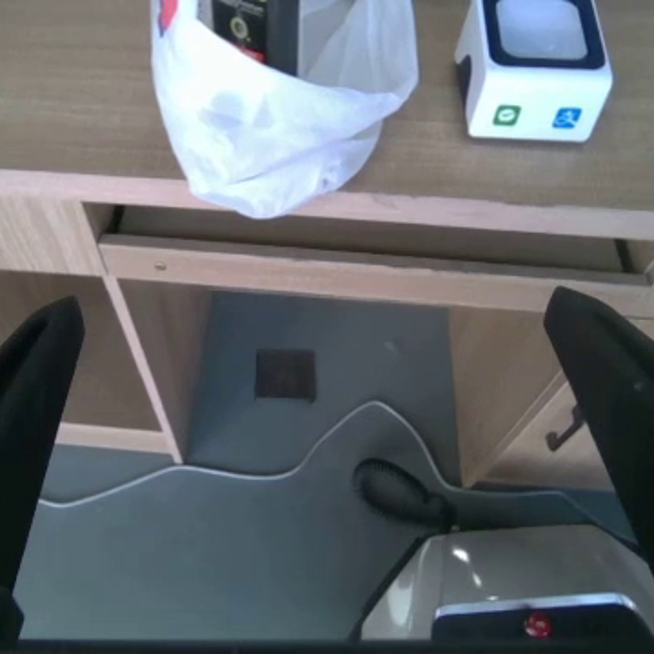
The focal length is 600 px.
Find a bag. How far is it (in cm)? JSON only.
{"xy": [275, 100], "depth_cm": 37.4}
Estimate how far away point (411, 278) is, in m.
0.551
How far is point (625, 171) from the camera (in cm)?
46.3
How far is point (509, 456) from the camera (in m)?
0.891
